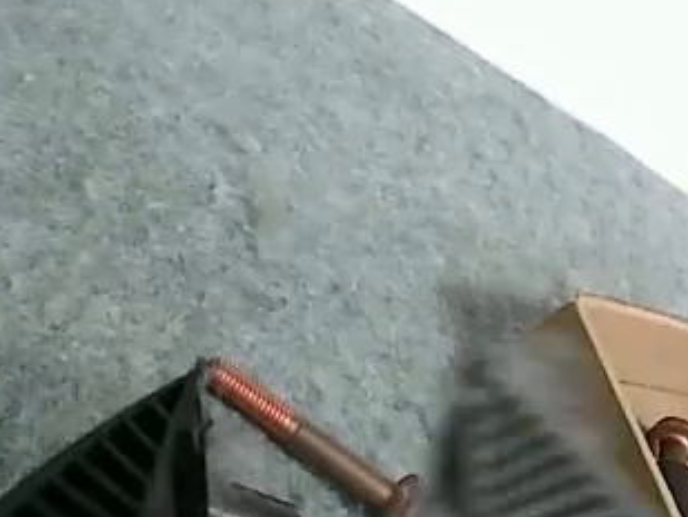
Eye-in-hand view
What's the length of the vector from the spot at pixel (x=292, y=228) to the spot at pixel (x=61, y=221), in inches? 3.5 in
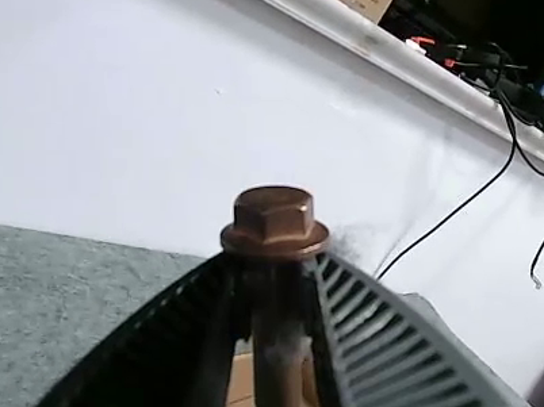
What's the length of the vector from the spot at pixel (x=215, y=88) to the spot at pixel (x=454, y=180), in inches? 14.2 in
